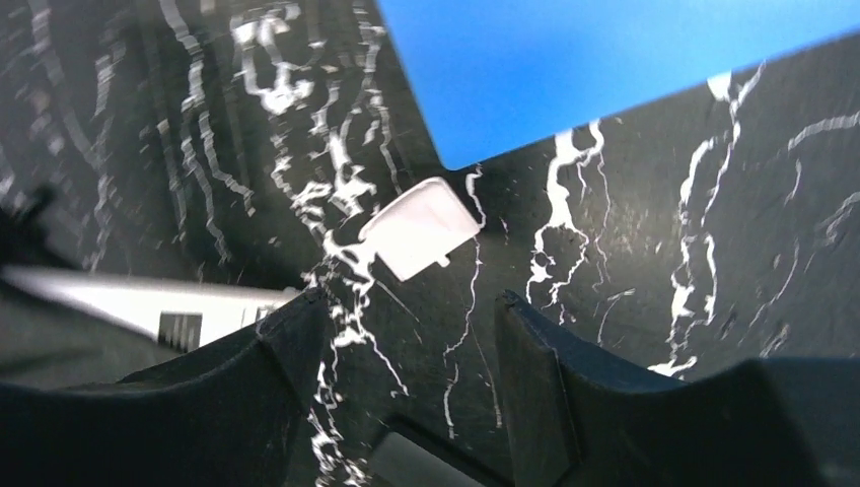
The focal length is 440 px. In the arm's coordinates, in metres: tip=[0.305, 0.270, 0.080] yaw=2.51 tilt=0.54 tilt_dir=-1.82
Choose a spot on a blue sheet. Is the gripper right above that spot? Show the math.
Blue sheet: at (523, 66)
Spot straight below the gripper: (442, 236)
Gap right in the picture ~ 0.032 m
Gap up in the picture ~ 0.074 m
Picture right, in the arm's axes = (cos(yaw), sin(yaw)) = (cos(2.51), sin(2.51)) = (-0.807, 0.590)
Picture up, in the arm's axes = (-sin(yaw), cos(yaw)) = (-0.590, -0.807)
Move = gap right * picture right + gap up * picture up = 0.032 * (-0.807, 0.590) + 0.074 * (-0.590, -0.807) = (-0.069, -0.041) m
New position = tip + move = (0.305, 0.270) + (-0.069, -0.041) = (0.236, 0.229) m
Length of the move = sqrt((-0.069)**2 + (-0.041)**2) = 0.080 m
Lined up (within 0.02 m)? 0.080 >= 0.02, so no
